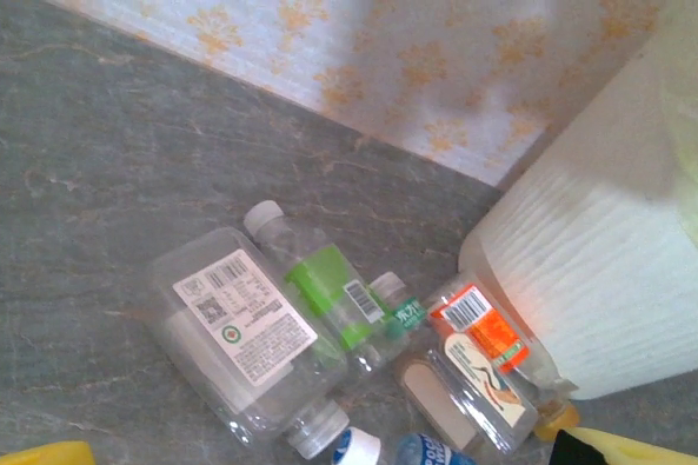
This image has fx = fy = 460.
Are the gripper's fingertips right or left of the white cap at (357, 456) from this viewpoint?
left
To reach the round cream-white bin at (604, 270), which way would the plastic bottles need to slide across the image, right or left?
right
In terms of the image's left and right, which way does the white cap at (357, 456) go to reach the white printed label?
left
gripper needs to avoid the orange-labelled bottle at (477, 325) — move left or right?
left
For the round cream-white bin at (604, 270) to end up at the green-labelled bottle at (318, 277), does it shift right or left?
left
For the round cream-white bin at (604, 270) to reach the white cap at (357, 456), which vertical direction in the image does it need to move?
down
